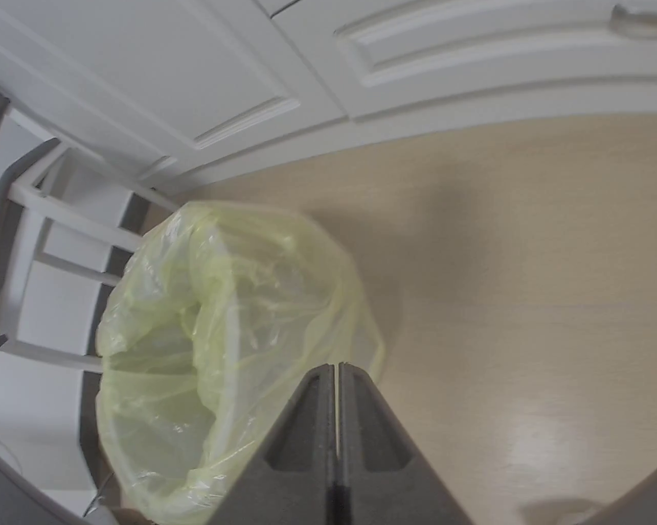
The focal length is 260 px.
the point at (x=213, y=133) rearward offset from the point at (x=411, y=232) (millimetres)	108
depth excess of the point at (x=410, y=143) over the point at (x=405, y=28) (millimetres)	181
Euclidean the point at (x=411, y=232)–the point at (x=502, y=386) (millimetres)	216
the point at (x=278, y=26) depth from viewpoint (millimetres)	223
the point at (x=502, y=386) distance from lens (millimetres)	237
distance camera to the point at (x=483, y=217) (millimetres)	297
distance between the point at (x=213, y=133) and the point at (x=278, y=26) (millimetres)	287
